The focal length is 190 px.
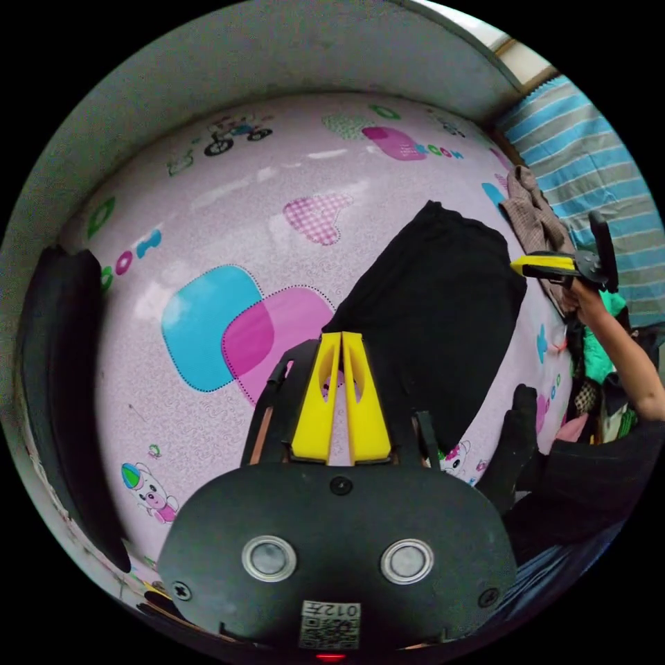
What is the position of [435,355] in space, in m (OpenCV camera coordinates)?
(0.121, 0.020, 0.218)

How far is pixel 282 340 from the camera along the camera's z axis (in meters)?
0.196

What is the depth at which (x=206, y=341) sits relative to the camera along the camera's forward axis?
0.181 metres

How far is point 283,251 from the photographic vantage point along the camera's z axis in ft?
0.659

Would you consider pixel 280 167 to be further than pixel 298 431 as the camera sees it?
Yes

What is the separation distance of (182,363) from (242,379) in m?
0.074

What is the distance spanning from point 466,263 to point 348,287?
0.615 ft

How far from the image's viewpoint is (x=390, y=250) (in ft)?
0.678

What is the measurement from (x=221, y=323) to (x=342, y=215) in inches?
7.57

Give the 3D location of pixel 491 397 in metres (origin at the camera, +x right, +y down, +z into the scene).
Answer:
(0.257, 0.097, 0.250)

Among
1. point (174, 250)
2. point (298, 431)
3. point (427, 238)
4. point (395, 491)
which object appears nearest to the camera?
point (395, 491)

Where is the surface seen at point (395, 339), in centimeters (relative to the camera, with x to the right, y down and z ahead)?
(6.6, 0.1, 20.6)

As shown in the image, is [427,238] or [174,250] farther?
[427,238]

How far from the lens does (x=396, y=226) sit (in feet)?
0.762

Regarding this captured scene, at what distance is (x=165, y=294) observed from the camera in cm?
17.2

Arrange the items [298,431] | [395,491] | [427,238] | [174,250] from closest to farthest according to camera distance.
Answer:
[395,491]
[298,431]
[174,250]
[427,238]

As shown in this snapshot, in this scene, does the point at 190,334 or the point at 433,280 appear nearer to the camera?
the point at 190,334

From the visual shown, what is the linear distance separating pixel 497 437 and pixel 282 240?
0.458 metres

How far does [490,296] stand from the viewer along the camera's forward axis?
0.790ft

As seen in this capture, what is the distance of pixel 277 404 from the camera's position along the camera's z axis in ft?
0.255

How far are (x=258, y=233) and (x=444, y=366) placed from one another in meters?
0.275

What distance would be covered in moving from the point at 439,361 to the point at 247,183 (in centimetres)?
34.0

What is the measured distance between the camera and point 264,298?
0.195 meters
